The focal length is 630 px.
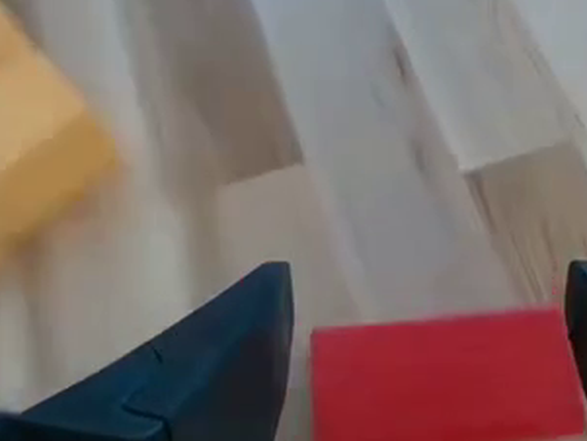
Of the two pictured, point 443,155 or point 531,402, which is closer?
point 531,402

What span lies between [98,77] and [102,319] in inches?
3.19

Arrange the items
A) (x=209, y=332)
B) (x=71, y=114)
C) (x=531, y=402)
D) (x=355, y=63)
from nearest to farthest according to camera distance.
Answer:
1. (x=209, y=332)
2. (x=531, y=402)
3. (x=71, y=114)
4. (x=355, y=63)

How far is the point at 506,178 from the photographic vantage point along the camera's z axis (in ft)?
0.62

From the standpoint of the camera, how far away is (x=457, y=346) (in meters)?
0.15

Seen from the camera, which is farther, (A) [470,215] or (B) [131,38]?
(B) [131,38]

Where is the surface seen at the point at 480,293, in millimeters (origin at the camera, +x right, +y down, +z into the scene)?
(54, 21, 177)

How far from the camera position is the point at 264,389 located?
0.297 feet

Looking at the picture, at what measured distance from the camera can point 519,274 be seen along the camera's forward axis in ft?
0.58

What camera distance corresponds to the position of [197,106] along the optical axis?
0.21 meters

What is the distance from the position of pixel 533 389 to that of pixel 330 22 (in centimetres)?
13.7

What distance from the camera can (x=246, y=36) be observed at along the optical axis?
8.57 inches

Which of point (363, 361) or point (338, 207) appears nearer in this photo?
point (363, 361)

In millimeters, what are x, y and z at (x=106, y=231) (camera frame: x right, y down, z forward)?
(-54, 3, 195)

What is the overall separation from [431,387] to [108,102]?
13.6 cm

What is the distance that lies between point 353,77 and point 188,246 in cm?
7.6

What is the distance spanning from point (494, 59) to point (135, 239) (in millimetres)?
129

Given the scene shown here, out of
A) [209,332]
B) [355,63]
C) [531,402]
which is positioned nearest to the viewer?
[209,332]

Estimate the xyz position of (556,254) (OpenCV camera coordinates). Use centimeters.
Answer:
(7.8, 1.0, 17.9)

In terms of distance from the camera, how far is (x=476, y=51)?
208mm

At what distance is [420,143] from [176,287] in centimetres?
8.5

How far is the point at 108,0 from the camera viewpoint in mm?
228

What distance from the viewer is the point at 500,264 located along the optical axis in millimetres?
180
